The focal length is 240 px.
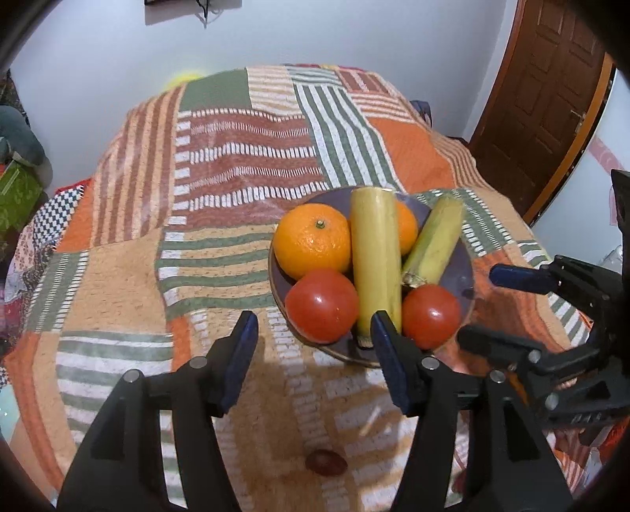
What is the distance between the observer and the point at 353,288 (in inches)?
6.15

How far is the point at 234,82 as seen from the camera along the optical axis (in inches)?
12.63

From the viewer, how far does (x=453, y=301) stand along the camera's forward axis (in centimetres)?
15.0

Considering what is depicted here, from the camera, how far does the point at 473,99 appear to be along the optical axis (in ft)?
4.484

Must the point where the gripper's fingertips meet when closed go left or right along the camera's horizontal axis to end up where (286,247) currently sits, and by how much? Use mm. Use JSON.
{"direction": "left", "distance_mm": 21}

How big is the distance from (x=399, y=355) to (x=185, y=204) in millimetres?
263

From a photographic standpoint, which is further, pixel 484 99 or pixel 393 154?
pixel 484 99

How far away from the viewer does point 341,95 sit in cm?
38.3

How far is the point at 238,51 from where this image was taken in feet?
2.414

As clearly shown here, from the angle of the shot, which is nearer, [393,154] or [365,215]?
[365,215]

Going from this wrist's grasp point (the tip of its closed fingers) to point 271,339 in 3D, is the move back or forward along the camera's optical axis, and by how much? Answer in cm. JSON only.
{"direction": "forward", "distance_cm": 3.4}

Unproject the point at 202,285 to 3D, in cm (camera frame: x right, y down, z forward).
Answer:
(-9.5, 2.7, 18.5)

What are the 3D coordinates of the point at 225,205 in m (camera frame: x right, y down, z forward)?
(-0.101, -0.053, 0.253)

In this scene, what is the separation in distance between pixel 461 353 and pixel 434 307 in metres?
0.064

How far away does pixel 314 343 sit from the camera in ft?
0.551

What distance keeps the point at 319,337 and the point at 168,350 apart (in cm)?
12.7

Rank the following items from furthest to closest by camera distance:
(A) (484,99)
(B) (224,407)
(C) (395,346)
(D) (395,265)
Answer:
(A) (484,99) > (D) (395,265) > (C) (395,346) > (B) (224,407)

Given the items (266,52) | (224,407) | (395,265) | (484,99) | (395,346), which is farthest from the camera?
(484,99)

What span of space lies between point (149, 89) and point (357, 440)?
1.259 metres

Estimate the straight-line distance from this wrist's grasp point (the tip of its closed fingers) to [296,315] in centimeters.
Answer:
1.8

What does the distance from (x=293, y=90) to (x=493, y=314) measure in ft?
1.458

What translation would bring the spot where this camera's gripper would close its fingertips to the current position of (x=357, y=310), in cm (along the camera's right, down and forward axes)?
(2.7, 0.3, 2.5)

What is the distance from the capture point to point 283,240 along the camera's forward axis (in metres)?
0.177

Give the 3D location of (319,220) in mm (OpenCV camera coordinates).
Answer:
(2, -25, 179)

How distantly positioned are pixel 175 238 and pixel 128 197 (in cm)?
10.5

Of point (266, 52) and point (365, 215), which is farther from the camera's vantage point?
point (266, 52)

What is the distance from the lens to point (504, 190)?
1.470 m
